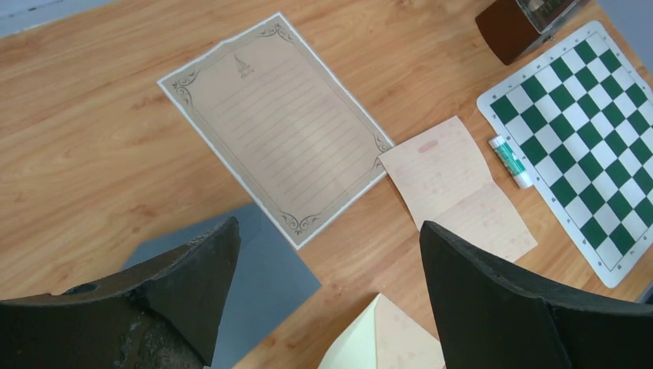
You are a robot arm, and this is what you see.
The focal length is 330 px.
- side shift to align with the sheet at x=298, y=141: 0.041 meters left.
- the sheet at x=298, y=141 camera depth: 0.406 meters.
